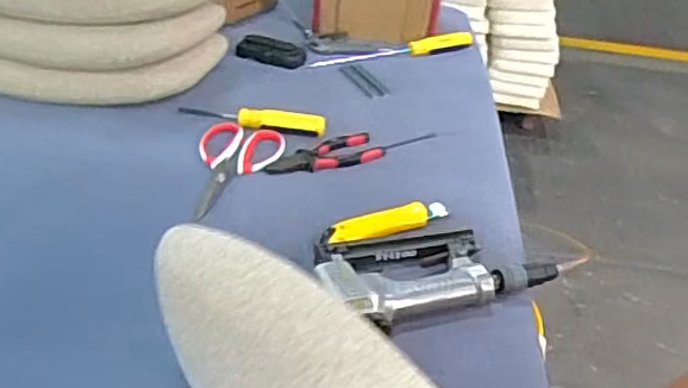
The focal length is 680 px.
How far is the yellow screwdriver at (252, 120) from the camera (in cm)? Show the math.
Edge pixels: (178, 108), (326, 125)
Real size across the view ≈ 19.8 cm
Size in the image = √((326 − 178)² + (125 − 108)²) = 149 px
Depth = focal length × real size ÷ size in the image = 680 × 19.8 ÷ 149 = 90.4 cm
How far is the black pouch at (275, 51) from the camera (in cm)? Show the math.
Edge pixels: (237, 43), (305, 60)
Real size across the view ≈ 11.0 cm
Size in the image = √((305 − 237)² + (60 − 43)²) = 70 px
Depth = focal length × real size ÷ size in the image = 680 × 11.0 ÷ 70 = 106.9 cm
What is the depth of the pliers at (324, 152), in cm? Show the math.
Edge pixels: (262, 169), (385, 149)
Real size across the view ≈ 15.4 cm
Size in the image = √((385 − 262)² + (169 − 149)²) = 125 px
Depth = focal length × real size ÷ size in the image = 680 × 15.4 ÷ 125 = 83.8 cm
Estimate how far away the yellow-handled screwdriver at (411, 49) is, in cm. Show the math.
Edge pixels: (309, 68), (472, 34)
Real size across the view ≈ 27.5 cm
Size in the image = √((472 − 309)² + (68 − 34)²) = 167 px
Depth = focal length × real size ÷ size in the image = 680 × 27.5 ÷ 167 = 112.0 cm
